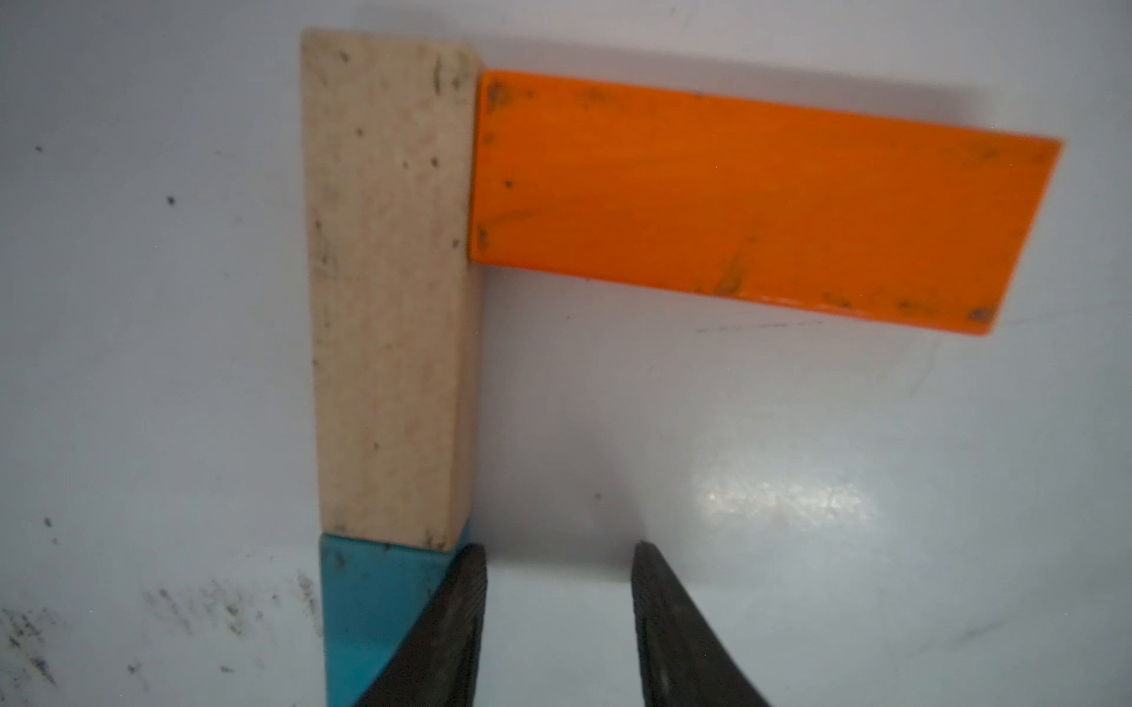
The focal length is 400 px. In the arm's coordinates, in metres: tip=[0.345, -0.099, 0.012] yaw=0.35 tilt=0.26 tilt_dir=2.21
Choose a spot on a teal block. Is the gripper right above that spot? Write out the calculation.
Teal block: at (367, 605)
Where the gripper would land: (562, 560)
Gap right in the image ≈ -0.042 m
Gap up in the image ≈ -0.003 m
Image right, in the arm's axes = (cos(yaw), sin(yaw)) = (cos(0.35), sin(0.35)) = (0.939, 0.343)
Image up, in the arm's axes = (-sin(yaw), cos(yaw)) = (-0.343, 0.939)
Move = gap right × image right + gap up × image up = -0.042 × (0.939, 0.343) + (-0.003) × (-0.343, 0.939) = (-0.038, -0.017) m
Target = tip + move = (0.345, -0.099) + (-0.038, -0.017) = (0.307, -0.116) m
Distance to move = √((-0.038)² + (-0.017)²) = 0.042 m
Lined up (within 0.02 m)? 0.042 ≥ 0.02, so no
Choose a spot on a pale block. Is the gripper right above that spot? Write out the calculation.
Pale block: at (389, 288)
Where the gripper would land: (562, 560)
Gap right in the image ≈ -0.030 m
Gap up in the image ≈ 0.064 m
Image right, in the arm's axes = (cos(yaw), sin(yaw)) = (cos(0.35), sin(0.35)) = (0.939, 0.343)
Image up, in the arm's axes = (-sin(yaw), cos(yaw)) = (-0.343, 0.939)
Move = gap right × image right + gap up × image up = -0.030 × (0.939, 0.343) + 0.064 × (-0.343, 0.939) = (-0.050, 0.050) m
Target = tip + move = (0.345, -0.099) + (-0.050, 0.050) = (0.295, -0.049) m
Distance to move = √((-0.050)² + 0.050²) = 0.071 m
Lined up (within 0.02 m)? 0.071 ≥ 0.02, so no
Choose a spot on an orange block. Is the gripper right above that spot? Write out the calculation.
Orange block: at (759, 202)
Where the gripper would land: (562, 560)
Gap right in the image ≈ 0.033 m
Gap up in the image ≈ 0.076 m
Image right, in the arm's axes = (cos(yaw), sin(yaw)) = (cos(0.35), sin(0.35)) = (0.939, 0.343)
Image up, in the arm's axes = (-sin(yaw), cos(yaw)) = (-0.343, 0.939)
Move = gap right × image right + gap up × image up = 0.033 × (0.939, 0.343) + 0.076 × (-0.343, 0.939) = (0.005, 0.083) m
Target = tip + move = (0.345, -0.099) + (0.005, 0.083) = (0.350, -0.016) m
Distance to move = √(0.005² + 0.083²) = 0.083 m
Lined up (within 0.02 m)? 0.083 ≥ 0.02, so no
